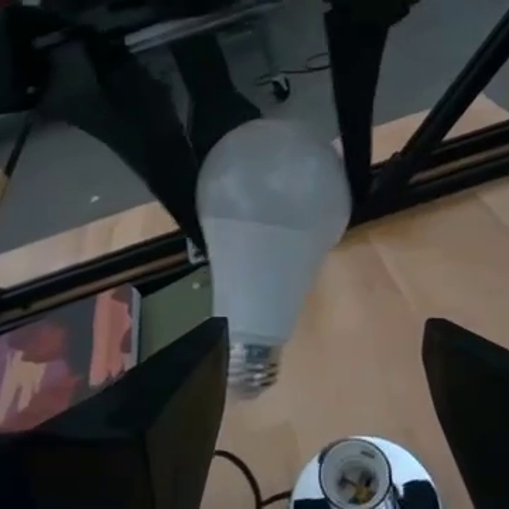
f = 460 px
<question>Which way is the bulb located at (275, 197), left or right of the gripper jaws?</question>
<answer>Left</answer>
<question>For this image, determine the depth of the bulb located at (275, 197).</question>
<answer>Approx. 0.146 m</answer>
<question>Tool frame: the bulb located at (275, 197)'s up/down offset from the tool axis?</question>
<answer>Up 0.023 m</answer>
